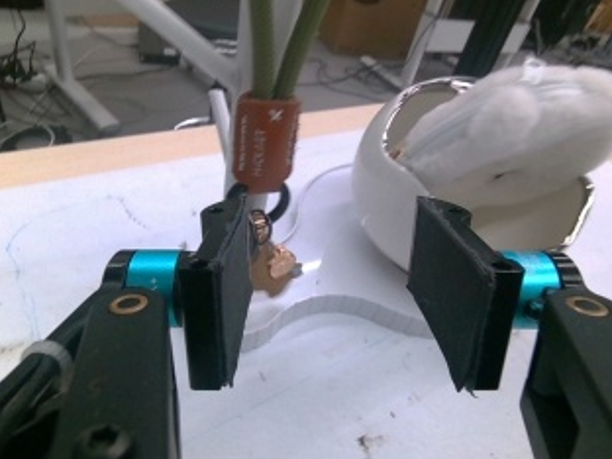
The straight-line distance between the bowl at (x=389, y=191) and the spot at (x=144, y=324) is 18.1 cm.
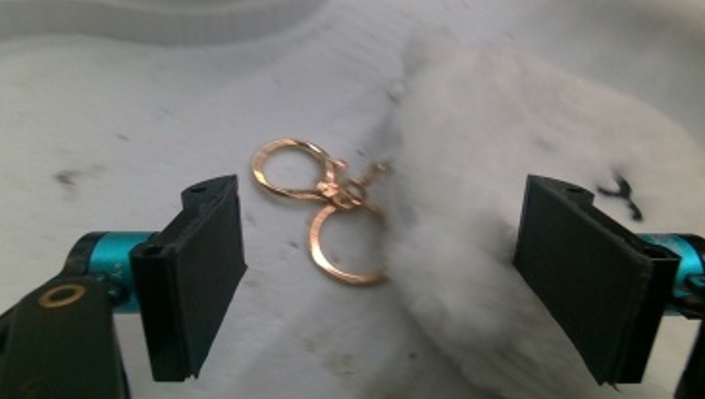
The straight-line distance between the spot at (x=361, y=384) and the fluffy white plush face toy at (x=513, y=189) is 7.6 cm.
